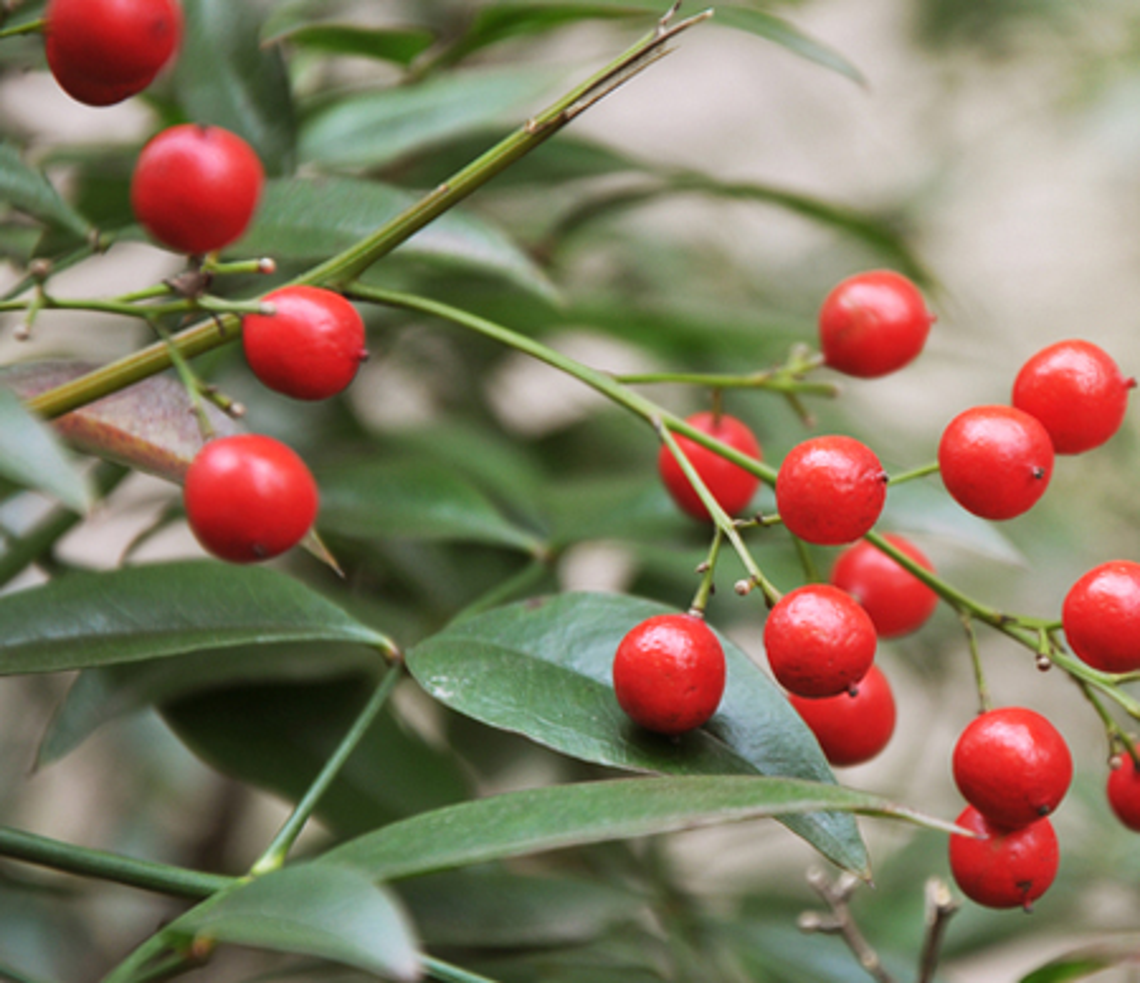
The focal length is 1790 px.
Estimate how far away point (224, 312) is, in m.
0.116
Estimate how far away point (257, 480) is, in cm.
10.8
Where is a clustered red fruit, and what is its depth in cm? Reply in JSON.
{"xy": [196, 188], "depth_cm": 10.9}
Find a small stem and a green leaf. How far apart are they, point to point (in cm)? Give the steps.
Small stem: at (325, 779), depth ≈ 12.0 cm
Green leaf: at (591, 822), depth ≈ 10.0 cm
Difference in the image plane ≈ 1.8 cm
Depth difference = 12.0 − 10.0 = 2.0 cm
Straight-line distance = √(difference in the image plane² + depth difference²) = √(1.8² + 2.0²) = 2.7 cm
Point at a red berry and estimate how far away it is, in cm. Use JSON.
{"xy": [249, 497], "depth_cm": 10.7}
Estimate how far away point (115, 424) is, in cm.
11.9
